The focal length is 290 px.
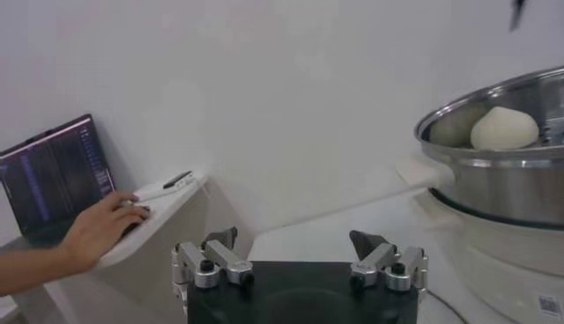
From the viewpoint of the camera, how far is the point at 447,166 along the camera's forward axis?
1.014 feet

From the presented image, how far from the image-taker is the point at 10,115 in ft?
2.52

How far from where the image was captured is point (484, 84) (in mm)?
601

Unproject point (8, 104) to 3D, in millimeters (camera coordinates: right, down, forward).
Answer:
(-726, -155, 759)

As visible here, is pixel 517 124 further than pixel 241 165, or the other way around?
pixel 241 165

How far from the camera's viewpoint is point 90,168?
0.75 m

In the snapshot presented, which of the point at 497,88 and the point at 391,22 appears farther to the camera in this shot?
the point at 391,22

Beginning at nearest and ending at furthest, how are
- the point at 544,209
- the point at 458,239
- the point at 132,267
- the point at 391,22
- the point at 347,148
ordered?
1. the point at 544,209
2. the point at 458,239
3. the point at 391,22
4. the point at 347,148
5. the point at 132,267

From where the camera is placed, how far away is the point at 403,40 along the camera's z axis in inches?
23.44

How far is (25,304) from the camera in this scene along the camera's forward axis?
746 mm

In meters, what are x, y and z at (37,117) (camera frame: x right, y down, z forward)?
(-0.653, -0.121, 0.761)

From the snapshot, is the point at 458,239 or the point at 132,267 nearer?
the point at 458,239

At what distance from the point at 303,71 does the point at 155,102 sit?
368 millimetres

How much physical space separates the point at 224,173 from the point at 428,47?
54.5 centimetres

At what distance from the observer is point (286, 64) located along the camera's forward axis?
64.1 centimetres

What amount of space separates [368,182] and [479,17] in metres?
0.40

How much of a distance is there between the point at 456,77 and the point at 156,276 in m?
0.96

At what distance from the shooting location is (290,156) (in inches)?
27.81

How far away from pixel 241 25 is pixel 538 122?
0.56 metres

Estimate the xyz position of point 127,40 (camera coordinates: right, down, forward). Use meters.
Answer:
(-0.363, -0.286, 0.669)

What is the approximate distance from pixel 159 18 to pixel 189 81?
149mm

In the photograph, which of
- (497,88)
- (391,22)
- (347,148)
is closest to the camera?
(497,88)

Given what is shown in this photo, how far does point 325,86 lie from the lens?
0.65m
